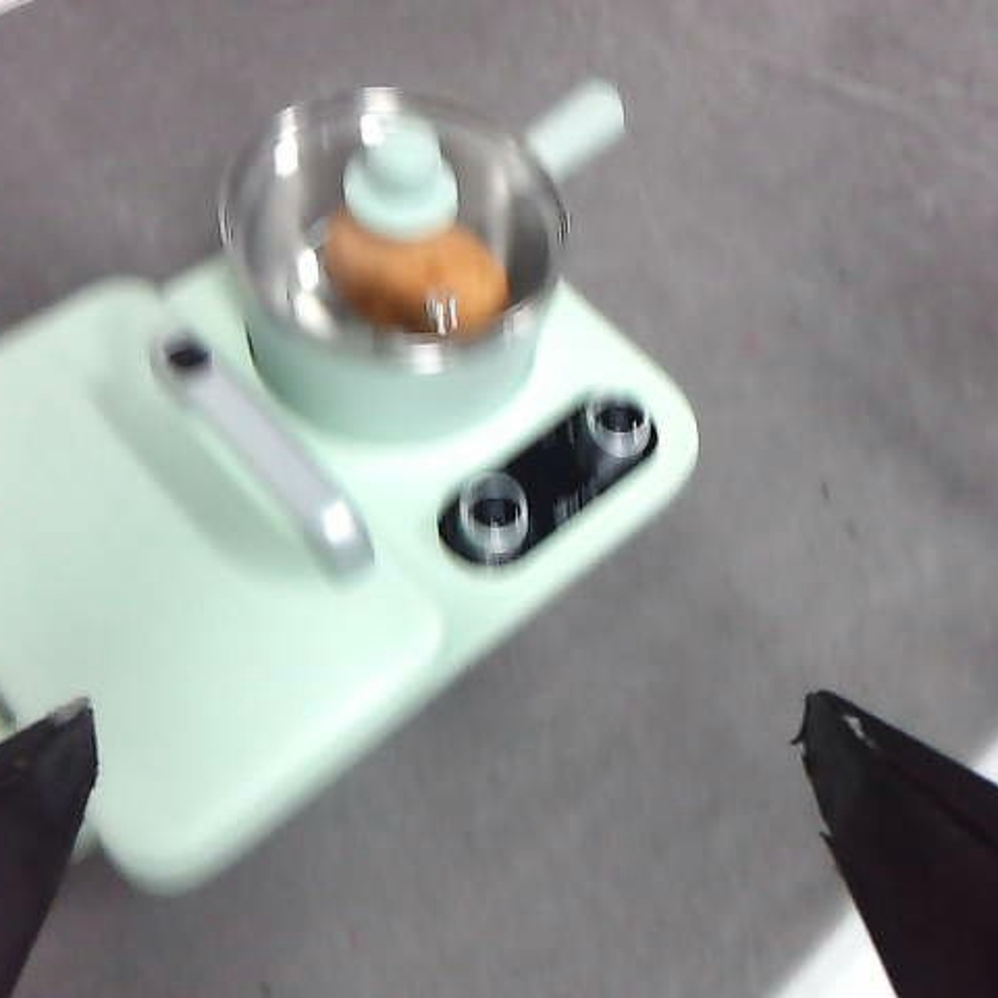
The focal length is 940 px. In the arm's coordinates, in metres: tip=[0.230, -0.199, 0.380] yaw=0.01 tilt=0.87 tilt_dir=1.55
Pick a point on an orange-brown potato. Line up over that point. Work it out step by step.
Orange-brown potato: pixel (383, 275)
Spot straight below the gripper: (425, 950)
Offset right in the image: about -0.023 m
Offset up in the image: about 0.263 m
Image right, in the arm's axes = (cos(yaw), sin(yaw)) = (cos(0.01), sin(0.01)) = (1.000, 0.010)
Image up, in the arm's axes = (-sin(yaw), cos(yaw)) = (-0.010, 1.000)
Move = offset right * image right + offset up * image up = -0.023 * (1.000, 0.010) + 0.263 * (-0.010, 1.000) = (-0.026, 0.263) m
Goal = tip + move = (0.230, -0.199) + (-0.026, 0.263) = (0.204, 0.064) m
Length of the move = sqrt((-0.026)^2 + 0.263^2) = 0.264 m
Lined up before the move (within 0.02 m)? 0.264 >= 0.02, so no
